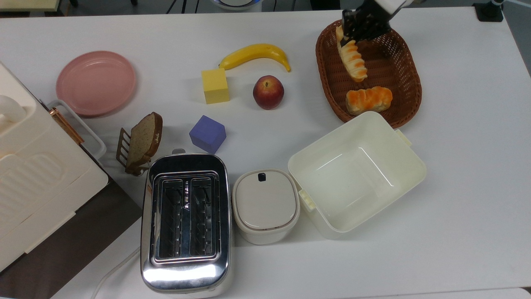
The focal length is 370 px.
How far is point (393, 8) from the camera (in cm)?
71.7
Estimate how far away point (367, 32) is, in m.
0.867
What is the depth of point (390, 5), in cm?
71.7
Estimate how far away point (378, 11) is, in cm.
78.8
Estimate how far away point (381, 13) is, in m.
0.790
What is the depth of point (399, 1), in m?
0.715
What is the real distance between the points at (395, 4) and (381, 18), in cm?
8.9
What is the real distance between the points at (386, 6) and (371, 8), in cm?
7.7
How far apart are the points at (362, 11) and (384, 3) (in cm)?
9.9
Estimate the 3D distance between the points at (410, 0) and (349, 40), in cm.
17.8
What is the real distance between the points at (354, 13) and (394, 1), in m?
0.126
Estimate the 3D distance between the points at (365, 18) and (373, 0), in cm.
5.1
